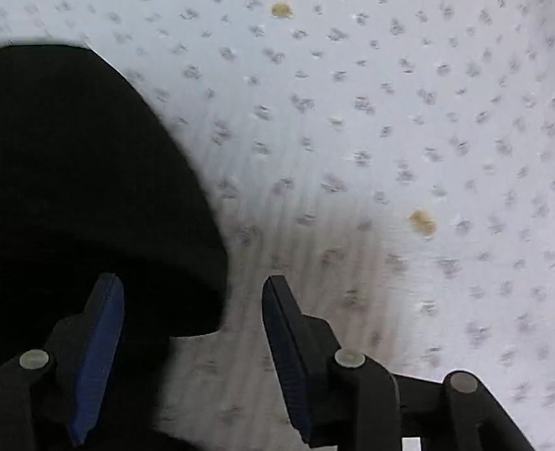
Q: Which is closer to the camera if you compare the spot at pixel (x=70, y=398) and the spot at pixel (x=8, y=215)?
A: the spot at pixel (x=70, y=398)
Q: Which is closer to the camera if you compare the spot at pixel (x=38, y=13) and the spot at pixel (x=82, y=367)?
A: the spot at pixel (x=82, y=367)
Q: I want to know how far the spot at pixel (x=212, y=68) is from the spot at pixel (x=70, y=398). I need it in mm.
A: ~283 mm
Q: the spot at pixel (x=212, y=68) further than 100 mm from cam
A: yes
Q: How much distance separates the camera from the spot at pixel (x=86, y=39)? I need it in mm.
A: ~296 mm
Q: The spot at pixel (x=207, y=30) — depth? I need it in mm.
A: ~311 mm
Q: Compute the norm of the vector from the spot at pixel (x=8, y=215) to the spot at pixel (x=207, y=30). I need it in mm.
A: ~243 mm
